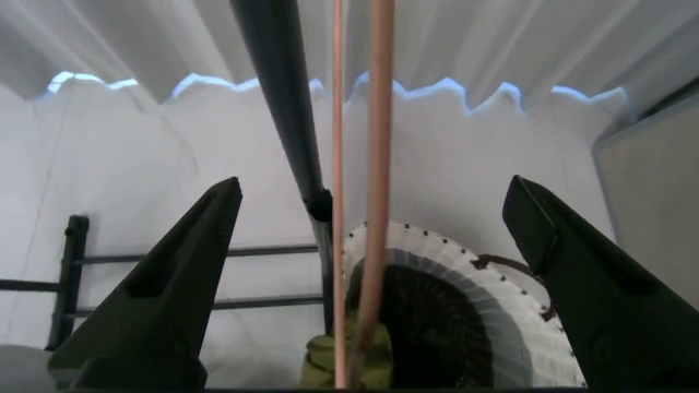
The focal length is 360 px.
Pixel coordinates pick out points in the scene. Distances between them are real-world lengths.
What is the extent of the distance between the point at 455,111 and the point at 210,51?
0.775 m

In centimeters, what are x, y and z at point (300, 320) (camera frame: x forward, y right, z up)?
(97.7, -12.7, -34.4)

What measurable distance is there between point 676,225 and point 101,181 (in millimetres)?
1623

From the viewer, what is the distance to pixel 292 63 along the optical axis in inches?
5.60

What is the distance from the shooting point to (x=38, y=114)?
1116 mm

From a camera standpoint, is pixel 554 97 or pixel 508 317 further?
pixel 554 97

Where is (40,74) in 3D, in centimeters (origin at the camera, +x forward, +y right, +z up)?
(109.1, -95.6, 38.0)

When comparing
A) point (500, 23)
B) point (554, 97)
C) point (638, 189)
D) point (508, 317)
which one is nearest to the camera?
point (508, 317)

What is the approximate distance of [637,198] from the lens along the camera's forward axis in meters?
1.011

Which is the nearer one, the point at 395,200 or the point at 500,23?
the point at 500,23

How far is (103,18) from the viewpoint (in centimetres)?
82.7

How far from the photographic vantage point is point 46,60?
3.502 feet

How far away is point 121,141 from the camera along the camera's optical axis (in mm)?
1101

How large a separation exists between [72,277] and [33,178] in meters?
0.354

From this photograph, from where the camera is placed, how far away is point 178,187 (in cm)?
106.9

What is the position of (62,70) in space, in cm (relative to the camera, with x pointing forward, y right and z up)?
(111.4, -90.6, 40.2)

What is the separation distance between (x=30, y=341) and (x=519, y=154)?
1.513 m

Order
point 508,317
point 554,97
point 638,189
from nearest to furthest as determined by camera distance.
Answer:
1. point 508,317
2. point 638,189
3. point 554,97

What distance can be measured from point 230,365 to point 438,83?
3.428 feet

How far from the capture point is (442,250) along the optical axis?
0.617m

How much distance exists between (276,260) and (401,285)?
364 mm

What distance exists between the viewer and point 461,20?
2.892 feet
